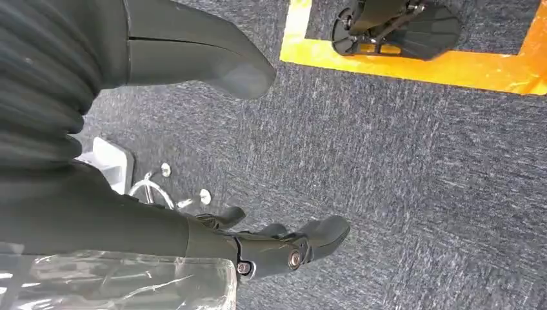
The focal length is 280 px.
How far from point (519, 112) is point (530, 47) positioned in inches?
4.35

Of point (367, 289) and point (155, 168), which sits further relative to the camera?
point (155, 168)

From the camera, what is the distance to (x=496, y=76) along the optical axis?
19.82 inches

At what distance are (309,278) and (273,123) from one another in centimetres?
44.3

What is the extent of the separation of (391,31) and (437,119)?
202mm

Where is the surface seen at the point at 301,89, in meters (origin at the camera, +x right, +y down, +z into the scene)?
(0.071, -0.174, 0.720)

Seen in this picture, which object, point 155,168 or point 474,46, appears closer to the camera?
point 474,46

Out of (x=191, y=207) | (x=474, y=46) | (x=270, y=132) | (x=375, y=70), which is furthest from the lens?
(x=191, y=207)

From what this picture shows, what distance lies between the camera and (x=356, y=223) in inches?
26.83

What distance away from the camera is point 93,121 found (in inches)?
52.06

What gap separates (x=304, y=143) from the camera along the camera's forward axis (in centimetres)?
73.2

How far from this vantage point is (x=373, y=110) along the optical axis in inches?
24.79

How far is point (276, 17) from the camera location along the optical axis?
0.73 meters

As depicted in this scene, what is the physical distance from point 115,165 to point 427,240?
3.915 ft

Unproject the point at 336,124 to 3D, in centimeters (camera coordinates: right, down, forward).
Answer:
(15.2, -7.8, 68.0)

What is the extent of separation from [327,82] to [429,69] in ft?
0.72

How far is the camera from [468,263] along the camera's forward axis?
55.9 cm

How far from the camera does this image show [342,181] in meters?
0.69

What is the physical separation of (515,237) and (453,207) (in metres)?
0.11

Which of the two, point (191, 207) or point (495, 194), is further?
point (191, 207)

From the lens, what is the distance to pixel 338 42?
64.3 cm

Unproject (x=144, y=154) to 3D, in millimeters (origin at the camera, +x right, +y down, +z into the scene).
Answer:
(-522, -12, 1124)

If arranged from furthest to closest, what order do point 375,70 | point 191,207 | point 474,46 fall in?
point 191,207 > point 375,70 > point 474,46
